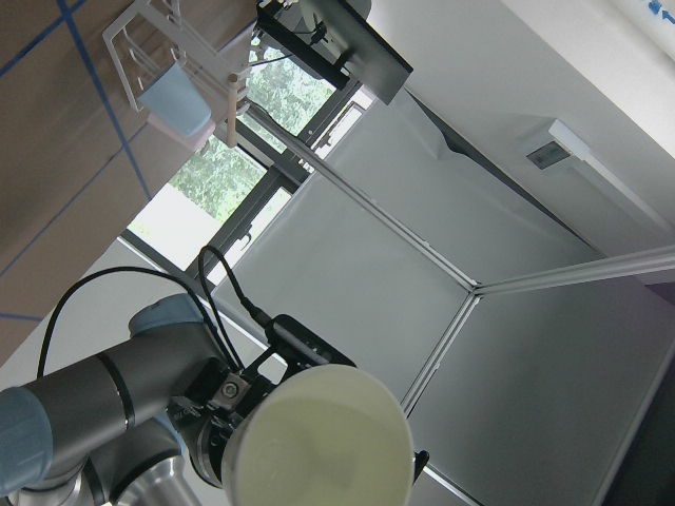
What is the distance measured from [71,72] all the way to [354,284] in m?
2.169

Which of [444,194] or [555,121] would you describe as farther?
[444,194]

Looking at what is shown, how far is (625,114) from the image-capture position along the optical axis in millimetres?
2204

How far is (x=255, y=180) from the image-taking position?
2882 mm

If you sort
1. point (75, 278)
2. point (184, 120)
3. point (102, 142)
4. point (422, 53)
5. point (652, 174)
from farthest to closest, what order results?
point (422, 53), point (652, 174), point (75, 278), point (102, 142), point (184, 120)

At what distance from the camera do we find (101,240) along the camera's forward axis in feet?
3.941

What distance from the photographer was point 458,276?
4.862 feet

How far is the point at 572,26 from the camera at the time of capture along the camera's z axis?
219.0 cm

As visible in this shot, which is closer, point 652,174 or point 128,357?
point 128,357

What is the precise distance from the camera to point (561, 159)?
260.9cm

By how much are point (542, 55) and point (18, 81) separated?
7.310 ft

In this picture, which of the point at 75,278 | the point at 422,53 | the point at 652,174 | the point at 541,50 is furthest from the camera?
the point at 422,53

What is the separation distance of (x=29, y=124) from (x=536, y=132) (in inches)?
100.28

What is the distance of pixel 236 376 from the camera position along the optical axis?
0.462 metres

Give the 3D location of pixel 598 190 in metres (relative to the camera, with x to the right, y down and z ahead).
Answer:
(1.442, -0.364, 2.715)

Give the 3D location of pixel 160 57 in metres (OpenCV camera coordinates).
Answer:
(-0.301, -0.337, 0.832)

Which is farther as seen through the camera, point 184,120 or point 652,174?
point 652,174

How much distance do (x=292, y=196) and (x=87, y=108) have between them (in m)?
2.042

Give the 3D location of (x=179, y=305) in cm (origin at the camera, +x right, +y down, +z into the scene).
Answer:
(-16.5, 5.1, 51.1)

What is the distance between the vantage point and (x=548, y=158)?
266.8cm

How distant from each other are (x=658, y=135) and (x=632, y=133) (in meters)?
0.107

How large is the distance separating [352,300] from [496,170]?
4.264 feet

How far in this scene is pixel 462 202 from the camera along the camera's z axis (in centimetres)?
305.1
